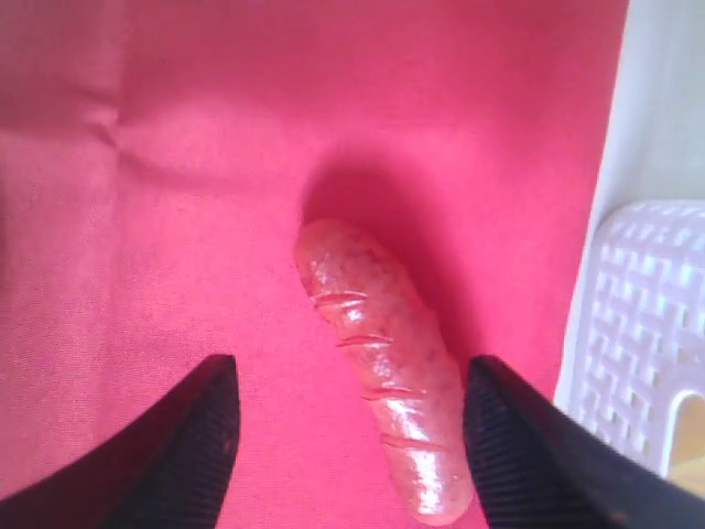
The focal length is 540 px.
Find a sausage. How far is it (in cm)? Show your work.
Location: (358, 287)
Edges: (360, 382), (443, 344)
Apparent size = √((443 − 360)² + (382 − 344)²) = 91 px
True size ≈ 2.5 cm
Distance from the camera = focal length × true size / apparent size = 540 × 2.5 / 91 = 14.8 cm
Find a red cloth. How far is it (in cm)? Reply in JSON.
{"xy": [174, 131], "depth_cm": 15.0}
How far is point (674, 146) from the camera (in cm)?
16.7
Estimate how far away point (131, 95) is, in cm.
14.8
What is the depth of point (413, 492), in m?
0.149
